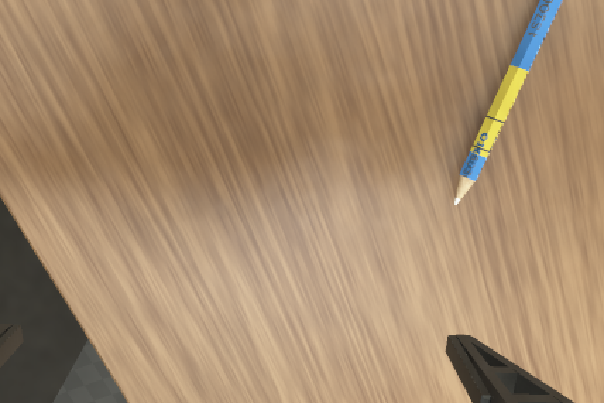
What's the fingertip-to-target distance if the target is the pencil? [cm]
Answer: 14.0
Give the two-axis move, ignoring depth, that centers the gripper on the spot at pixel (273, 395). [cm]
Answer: right: 0.7, then down: 8.1
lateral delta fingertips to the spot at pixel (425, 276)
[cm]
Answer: right: 6.9
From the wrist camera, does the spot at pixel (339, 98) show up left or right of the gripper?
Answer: right
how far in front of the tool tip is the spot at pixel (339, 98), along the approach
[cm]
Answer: 8.4
